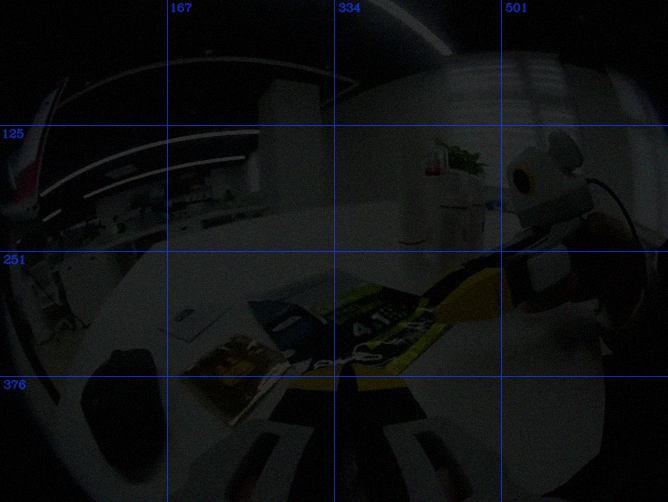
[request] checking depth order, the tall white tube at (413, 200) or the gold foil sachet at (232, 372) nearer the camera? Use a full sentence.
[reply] Out of the tall white tube at (413, 200) and the gold foil sachet at (232, 372), closest to the camera is the gold foil sachet.
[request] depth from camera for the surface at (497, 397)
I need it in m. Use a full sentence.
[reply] The estimated depth of the surface at (497, 397) from the camera is 0.082 meters.
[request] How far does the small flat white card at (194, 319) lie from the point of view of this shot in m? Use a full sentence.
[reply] The range from the camera to the small flat white card at (194, 319) is 0.173 meters.
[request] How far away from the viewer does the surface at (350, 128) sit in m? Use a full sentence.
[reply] Measured from the camera, the surface at (350, 128) is 3.060 meters away.
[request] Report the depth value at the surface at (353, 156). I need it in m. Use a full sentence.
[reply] From where the picture was taken, the surface at (353, 156) is about 3.180 meters away.
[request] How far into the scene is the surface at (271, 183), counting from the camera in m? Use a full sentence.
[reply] The camera sees the surface at (271, 183) at a depth of 2.666 meters.
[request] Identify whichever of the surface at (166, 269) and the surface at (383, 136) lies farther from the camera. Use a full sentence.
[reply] Given the surface at (166, 269) and the surface at (383, 136), the farther one from the lens is the surface at (383, 136).
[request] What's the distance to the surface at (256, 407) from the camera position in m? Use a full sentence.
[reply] The surface at (256, 407) lies at roughly 0.093 meters from the camera.
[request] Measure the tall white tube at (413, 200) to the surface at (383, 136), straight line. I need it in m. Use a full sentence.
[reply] In the real scene, the tall white tube at (413, 200) and the surface at (383, 136) are separated by 3.018 meters, point to point.
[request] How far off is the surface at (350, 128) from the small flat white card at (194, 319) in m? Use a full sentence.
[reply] Going straight from the small flat white card at (194, 319) to the surface at (350, 128) covers 3.642 meters.
